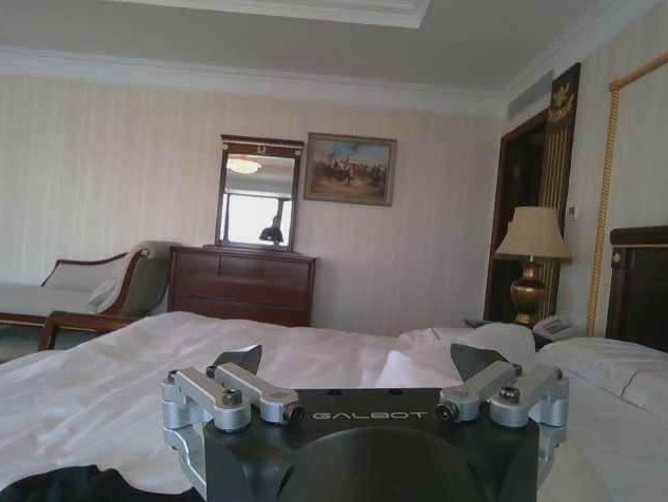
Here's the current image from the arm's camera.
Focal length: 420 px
So how far away from us is the point at (36,138) in this picture, in m?

3.71m

Could you estimate how far the point at (416,89) is from the camera, in m?

3.73m

Let me know the depth of the point at (424,261). (in m)

3.76m

